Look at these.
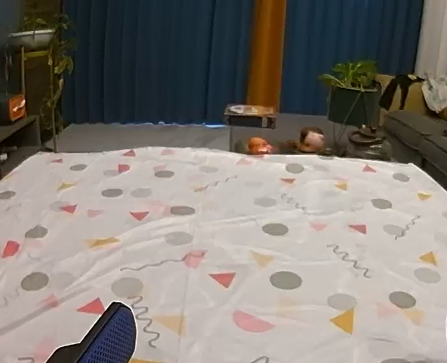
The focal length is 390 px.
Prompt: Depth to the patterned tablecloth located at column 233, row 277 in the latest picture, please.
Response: About 0.4 meters.

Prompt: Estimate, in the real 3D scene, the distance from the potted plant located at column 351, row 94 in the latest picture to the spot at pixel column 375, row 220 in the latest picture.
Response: Roughly 1.0 meters in a straight line.

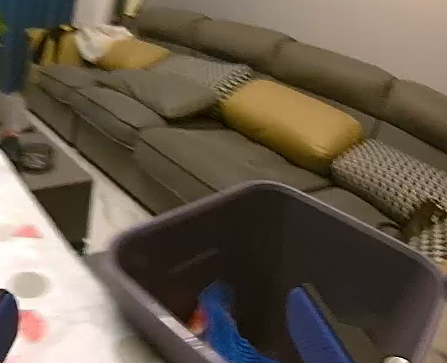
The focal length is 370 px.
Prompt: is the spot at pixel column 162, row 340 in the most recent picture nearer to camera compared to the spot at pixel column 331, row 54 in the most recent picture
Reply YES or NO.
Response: YES.

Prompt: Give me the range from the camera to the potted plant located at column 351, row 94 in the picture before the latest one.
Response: Approximately 1.4 meters.

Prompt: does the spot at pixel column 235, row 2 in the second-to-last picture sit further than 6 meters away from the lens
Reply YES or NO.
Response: NO.

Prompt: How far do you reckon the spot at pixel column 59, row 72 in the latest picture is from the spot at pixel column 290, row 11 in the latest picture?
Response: I'd say 1.5 meters.

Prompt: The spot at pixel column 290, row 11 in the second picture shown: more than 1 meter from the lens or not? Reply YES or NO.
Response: YES.

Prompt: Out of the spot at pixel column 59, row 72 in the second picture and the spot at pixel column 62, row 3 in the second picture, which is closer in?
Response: The nearer one is the spot at pixel column 59, row 72 in the second picture.

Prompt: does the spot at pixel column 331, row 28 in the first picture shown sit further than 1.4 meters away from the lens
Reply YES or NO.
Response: YES.

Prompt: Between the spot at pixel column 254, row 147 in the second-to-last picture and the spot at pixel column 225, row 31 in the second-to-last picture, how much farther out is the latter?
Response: Something like 1.8 meters.

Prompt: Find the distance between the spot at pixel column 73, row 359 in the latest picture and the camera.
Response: Roughly 0.2 meters from the viewpoint.

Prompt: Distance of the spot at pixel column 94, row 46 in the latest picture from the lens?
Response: 2.3 meters or so.

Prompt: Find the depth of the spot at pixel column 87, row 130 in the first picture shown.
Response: The camera is 3.2 meters from the spot at pixel column 87, row 130 in the first picture shown.

